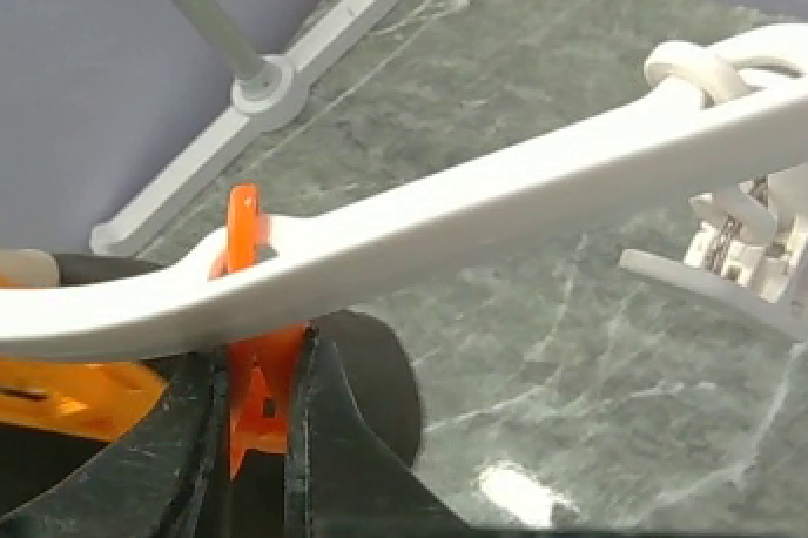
Query: Tell me the distance between the camera and the orange clothespin near (259, 355).
Result: 5.4 in
